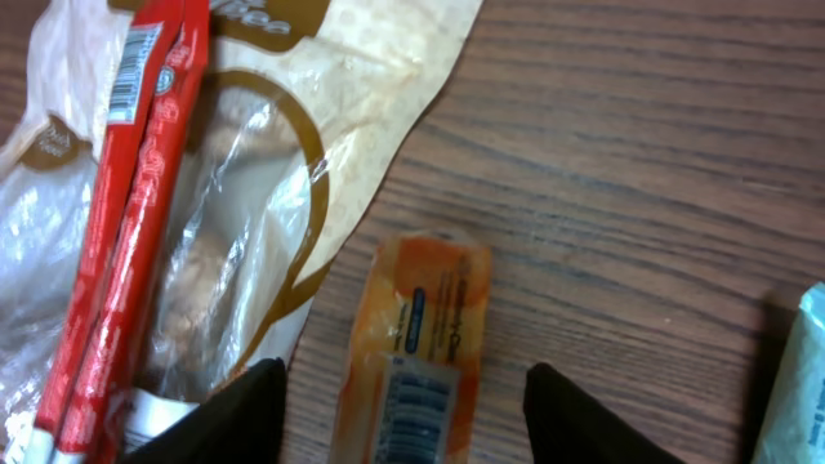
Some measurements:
1. Estimate the camera's range to the teal packet at pixel column 792, row 436. In inches, please.
4.2
2. Is the barcode at pixel column 142, row 38 on the left or right of the gripper as seen in the photo?
left
3. Relative to where the hand is now, is the teal packet at pixel column 792, row 436 left or right?
right
4. As the gripper's camera sees it, which way, up or down, to aim at the barcode at pixel column 142, row 38?
up
5. If we only count the gripper's forward direction, how far is the barcode at pixel column 142, row 38 from the fingertips? In inches, please.
2.4
